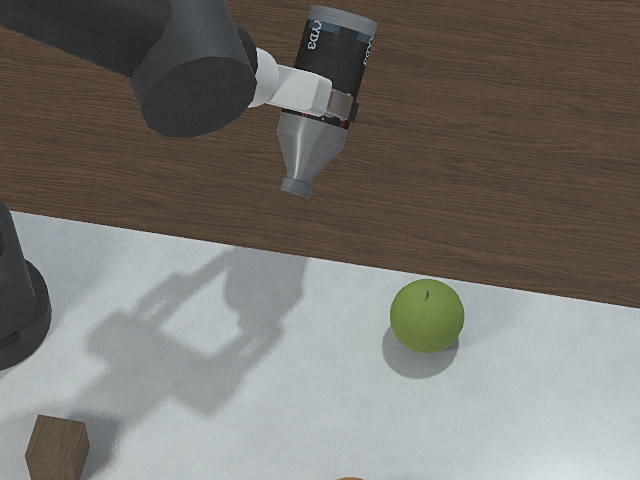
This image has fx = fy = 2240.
measured depth of the block at column 57, row 449 (m): 2.16
camera depth of the bottle at column 343, row 65 (m): 2.17
viewer distance to pixel column 11, row 255 (m): 2.20
relative depth pixel column 18, row 205 wrt pixel column 179, row 283 (m): 0.86
pixel column 503, row 368 depth from viewpoint (m): 2.26
pixel column 479, row 311 distance from viewpoint (m): 2.30
pixel column 449, row 215 z-depth (m): 3.15
